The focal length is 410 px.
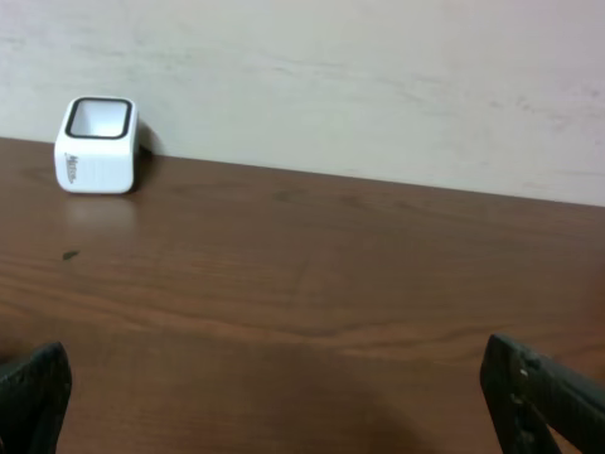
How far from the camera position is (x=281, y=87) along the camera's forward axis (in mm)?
535

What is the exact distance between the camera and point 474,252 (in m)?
0.479

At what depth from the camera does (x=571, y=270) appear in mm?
474

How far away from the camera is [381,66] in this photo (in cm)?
52.2

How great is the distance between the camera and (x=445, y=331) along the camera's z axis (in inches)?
14.22

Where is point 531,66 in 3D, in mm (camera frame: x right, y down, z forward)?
(281, -198, 524)

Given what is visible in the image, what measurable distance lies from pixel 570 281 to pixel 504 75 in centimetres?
26.1

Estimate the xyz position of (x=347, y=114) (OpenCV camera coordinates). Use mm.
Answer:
(59, -151, 553)

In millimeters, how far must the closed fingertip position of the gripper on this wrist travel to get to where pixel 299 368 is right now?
219

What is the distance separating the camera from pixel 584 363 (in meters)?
0.353

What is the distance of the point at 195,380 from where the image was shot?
279mm

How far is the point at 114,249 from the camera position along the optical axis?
38.7cm

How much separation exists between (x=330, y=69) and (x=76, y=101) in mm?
320

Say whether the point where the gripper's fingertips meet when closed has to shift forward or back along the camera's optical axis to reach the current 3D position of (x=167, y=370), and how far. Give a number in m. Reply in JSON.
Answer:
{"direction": "forward", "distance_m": 0.187}

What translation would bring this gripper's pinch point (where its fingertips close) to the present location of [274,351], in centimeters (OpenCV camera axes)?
(-1.4, 6.0, 21.7)

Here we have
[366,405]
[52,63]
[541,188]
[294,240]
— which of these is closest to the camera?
[366,405]

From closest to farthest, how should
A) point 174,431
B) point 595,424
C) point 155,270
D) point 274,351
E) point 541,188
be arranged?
point 595,424
point 174,431
point 274,351
point 155,270
point 541,188

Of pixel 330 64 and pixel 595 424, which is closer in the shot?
pixel 595 424

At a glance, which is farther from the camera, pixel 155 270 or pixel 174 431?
pixel 155 270

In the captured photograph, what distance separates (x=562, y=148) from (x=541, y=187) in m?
0.060

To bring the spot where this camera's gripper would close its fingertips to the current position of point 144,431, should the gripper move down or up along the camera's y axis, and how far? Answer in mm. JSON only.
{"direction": "down", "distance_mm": 91}

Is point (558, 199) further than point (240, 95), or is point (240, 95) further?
point (558, 199)

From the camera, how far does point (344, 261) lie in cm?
42.7

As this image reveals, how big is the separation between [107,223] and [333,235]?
248 mm

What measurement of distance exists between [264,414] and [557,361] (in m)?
0.249

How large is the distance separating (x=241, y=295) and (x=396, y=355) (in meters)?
0.138

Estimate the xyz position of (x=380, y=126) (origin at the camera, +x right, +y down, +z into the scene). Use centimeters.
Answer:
(10.4, -13.6, 56.3)
